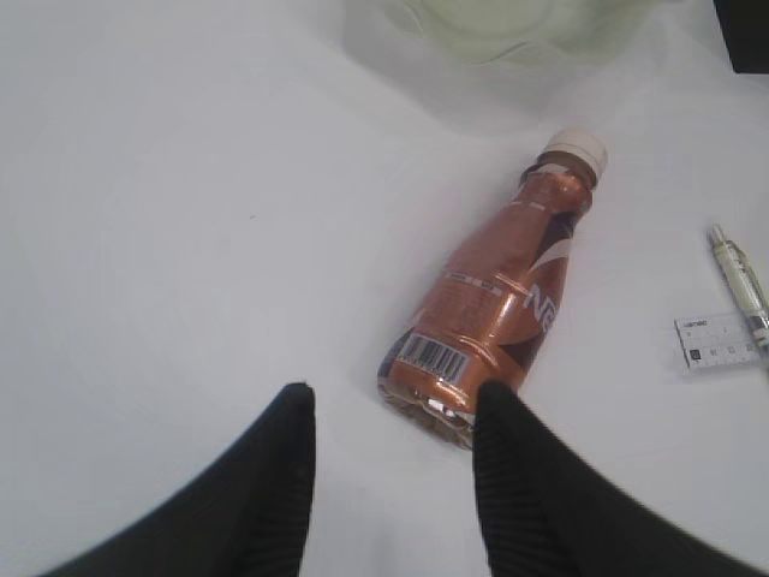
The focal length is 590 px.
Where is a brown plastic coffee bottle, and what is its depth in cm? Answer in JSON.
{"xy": [487, 317], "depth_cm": 24.3}
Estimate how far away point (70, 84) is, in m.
0.325
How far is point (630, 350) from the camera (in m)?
0.305
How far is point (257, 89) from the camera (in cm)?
33.7
